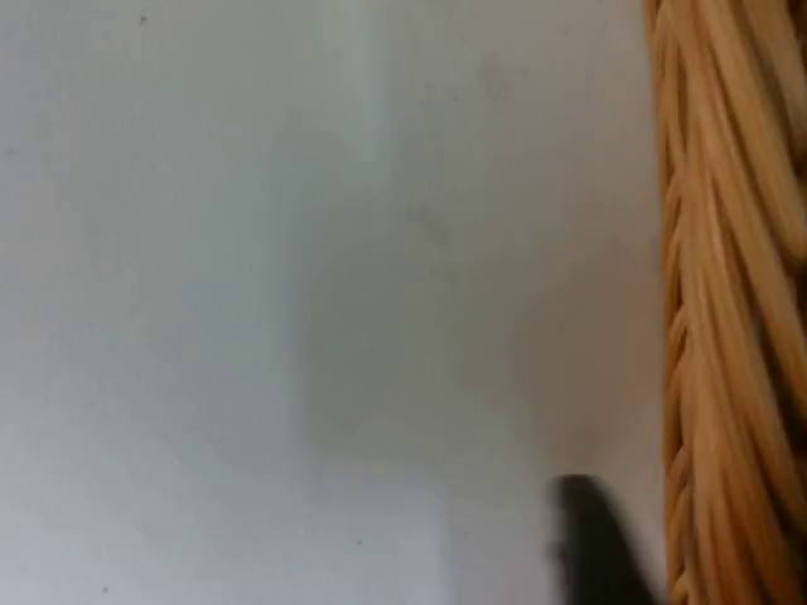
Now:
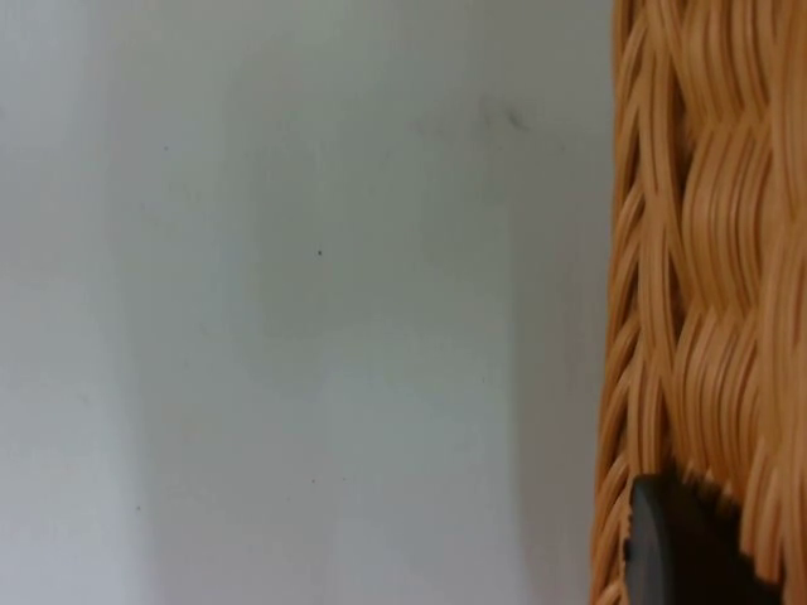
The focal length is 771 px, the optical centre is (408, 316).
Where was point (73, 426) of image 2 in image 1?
out of view
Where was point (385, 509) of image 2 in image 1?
out of view
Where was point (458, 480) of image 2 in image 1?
out of view
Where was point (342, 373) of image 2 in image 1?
out of view
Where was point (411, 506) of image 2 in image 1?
out of view
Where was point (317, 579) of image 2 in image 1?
out of view
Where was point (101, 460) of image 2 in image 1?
out of view
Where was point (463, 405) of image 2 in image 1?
out of view
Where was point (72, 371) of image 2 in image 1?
out of view
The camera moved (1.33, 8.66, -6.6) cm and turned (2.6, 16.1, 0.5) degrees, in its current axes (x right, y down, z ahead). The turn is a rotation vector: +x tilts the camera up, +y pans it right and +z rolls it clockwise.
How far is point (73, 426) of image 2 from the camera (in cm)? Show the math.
Match in image 1: out of view, so can't triangulate
Depth by eye: about 19.7 cm
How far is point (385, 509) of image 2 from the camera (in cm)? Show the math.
Match in image 1: out of view, so can't triangulate
Depth by eye: about 23.4 cm
